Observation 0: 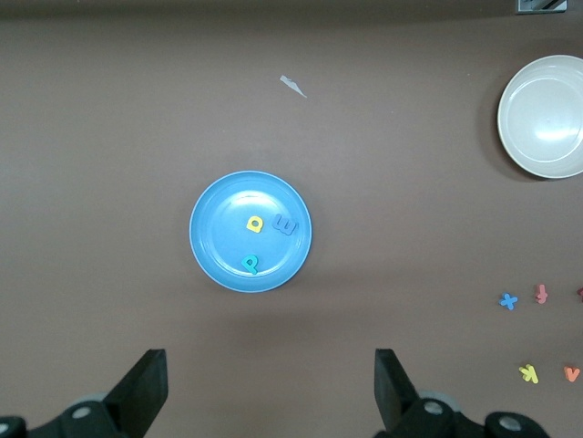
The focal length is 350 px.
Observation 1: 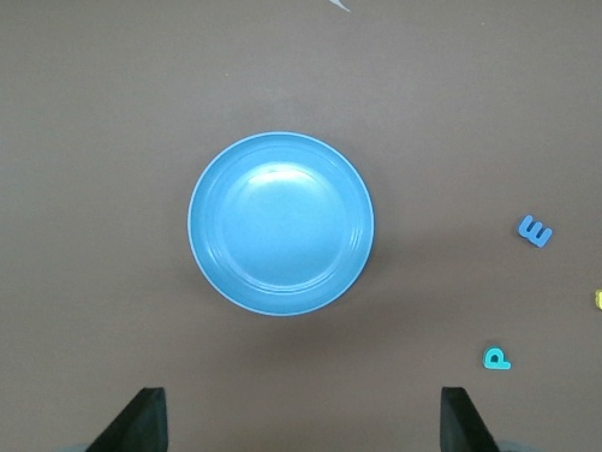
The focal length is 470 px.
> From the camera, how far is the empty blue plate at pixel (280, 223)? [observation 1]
Roughly 51.5 centimetres
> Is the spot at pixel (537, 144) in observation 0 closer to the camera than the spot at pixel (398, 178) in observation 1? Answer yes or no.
No
